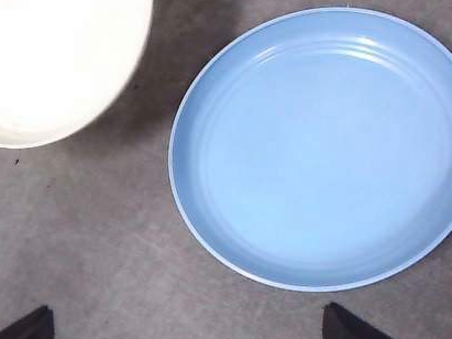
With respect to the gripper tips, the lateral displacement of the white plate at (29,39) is 12.3 centimetres to the left.
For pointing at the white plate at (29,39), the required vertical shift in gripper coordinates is up.
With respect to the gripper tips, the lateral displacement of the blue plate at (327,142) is 9.6 centimetres to the right.
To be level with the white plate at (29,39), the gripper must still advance 30.1 centimetres.
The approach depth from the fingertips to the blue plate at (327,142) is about 23.2 centimetres.
